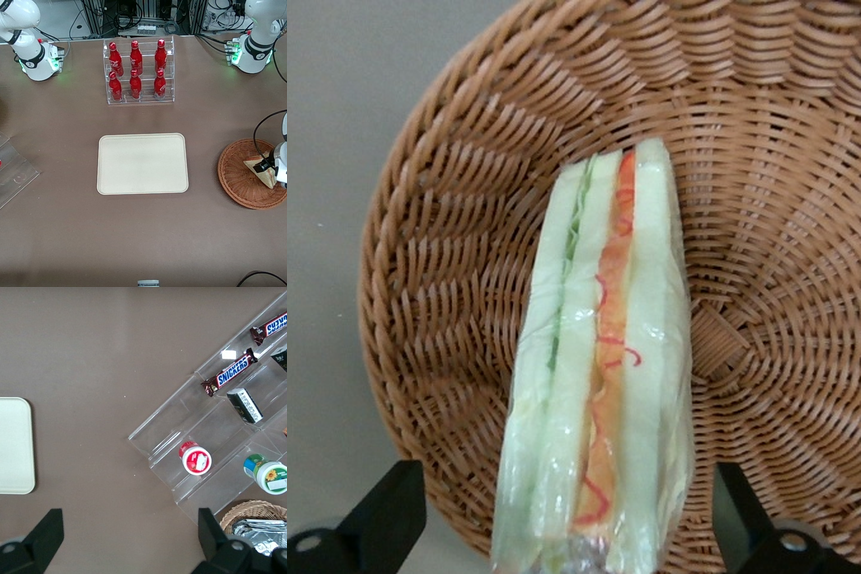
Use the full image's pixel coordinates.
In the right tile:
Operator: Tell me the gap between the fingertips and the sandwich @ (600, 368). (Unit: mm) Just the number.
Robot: 39
